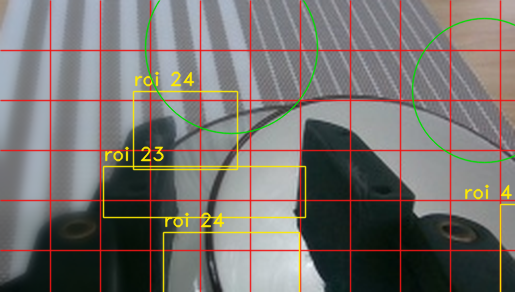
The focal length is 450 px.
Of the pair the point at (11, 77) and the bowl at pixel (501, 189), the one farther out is the point at (11, 77).
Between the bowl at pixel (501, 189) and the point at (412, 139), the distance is 3.2 cm.
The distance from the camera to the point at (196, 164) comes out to 19.7 cm.
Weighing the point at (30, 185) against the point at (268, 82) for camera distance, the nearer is the point at (30, 185).
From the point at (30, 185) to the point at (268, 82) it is 14.6 cm.
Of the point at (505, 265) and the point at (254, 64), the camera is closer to the point at (505, 265).
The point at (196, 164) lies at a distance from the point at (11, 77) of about 12.3 cm.
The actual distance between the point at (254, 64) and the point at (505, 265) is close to 22.6 cm.
